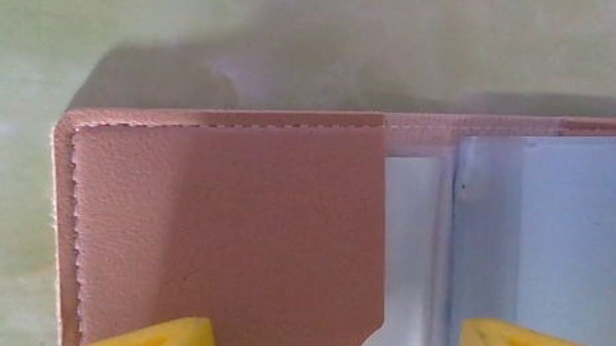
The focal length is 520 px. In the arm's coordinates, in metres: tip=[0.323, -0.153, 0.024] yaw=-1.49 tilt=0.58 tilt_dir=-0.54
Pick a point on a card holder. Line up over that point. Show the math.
Card holder: at (236, 268)
Where the gripper would land: (327, 304)
Offset right in the picture: about -0.017 m
Offset up in the picture: about 0.007 m
Picture right, in the arm's axes = (cos(yaw), sin(yaw)) = (cos(-1.49), sin(-1.49)) = (0.081, -0.997)
Picture up, in the arm's axes = (-sin(yaw), cos(yaw)) = (0.997, 0.081)
Move = offset right * picture right + offset up * picture up = -0.017 * (0.081, -0.997) + 0.007 * (0.997, 0.081) = (0.006, 0.018) m
Target = tip + move = (0.323, -0.153) + (0.006, 0.018) = (0.329, -0.135) m
Distance to move = sqrt(0.006^2 + 0.018^2) = 0.019 m
Lined up before the move (within 0.02 m)? 0.019 < 0.02, so yes
